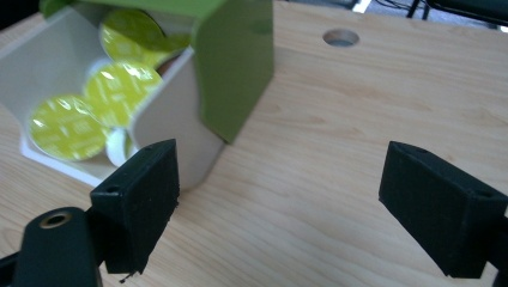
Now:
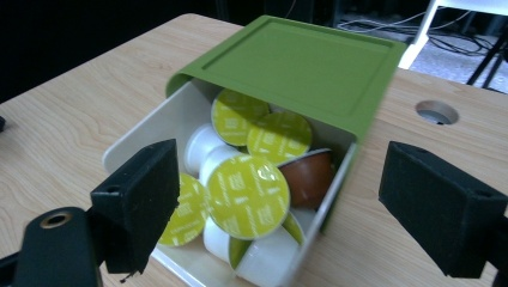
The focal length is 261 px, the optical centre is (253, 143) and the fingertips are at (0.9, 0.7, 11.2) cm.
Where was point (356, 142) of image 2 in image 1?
[196, 23]
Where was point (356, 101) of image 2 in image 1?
out of view
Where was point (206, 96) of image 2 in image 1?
[91, 21]
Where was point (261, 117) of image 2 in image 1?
[155, 42]
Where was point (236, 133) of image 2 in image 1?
[130, 57]
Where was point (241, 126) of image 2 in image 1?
[135, 50]
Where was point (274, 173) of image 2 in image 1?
[151, 74]
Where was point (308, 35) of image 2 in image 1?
out of view
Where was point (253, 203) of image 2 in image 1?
[130, 100]
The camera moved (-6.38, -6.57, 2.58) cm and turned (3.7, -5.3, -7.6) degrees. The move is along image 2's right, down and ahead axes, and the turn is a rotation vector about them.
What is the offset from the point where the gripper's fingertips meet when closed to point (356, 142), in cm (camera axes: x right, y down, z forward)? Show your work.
In image 1: (196, 23)
Lens distortion: small
With the camera's turn undone = (196, 23) rotated by (-3.7, 5.3, 7.6) degrees = (237, 40)
Parallax in x = 237 − 356 = -119 px
Pixels from centre = 237 − 253 = -16 px
Depth = (focal length × move right − pixels from centre × move ahead) / parallax = (261 × (-6.38) − (-16) × 2.58) / (-119) = (-1665.18 − (-41.28)) / (-119) = -1623.9 / (-119) = 13.6 cm
Right of the camera = (x − centre x) × depth / focal length = (356 − 253) × 13.6 / 261 = 5.4 cm
Down from the camera = (y − centre y) × depth / focal length = (142 − 143) × 13.6 / 261 = -0.1 cm
Offset = (right, down, depth) − fingertips = (5.4, -0.1, 13.6) − (0.9, 0.7, 11.2) = (4.5, -0.8, 2.4) cm
Would closing now pinch that exact spot? no
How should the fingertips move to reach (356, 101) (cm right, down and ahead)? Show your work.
In image 1: out of view, so can't triangulate
Depth ≈ 16.6 cm
Right of the camera = (x − centre x) × depth / focal length = (356 − 253) × 16.6 / 261 = 6.6 cm
Down from the camera = (y − centre y) × depth / focal length = (101 − 143) × 16.6 / 261 = -2.7 cm
Offset = (right, down, depth) − fingertips = (6.6, -2.7, 16.6) − (0.9, 0.7, 11.2) = (5.7, -3.4, 5.4) cm
Would closing now pinch that exact spot? no
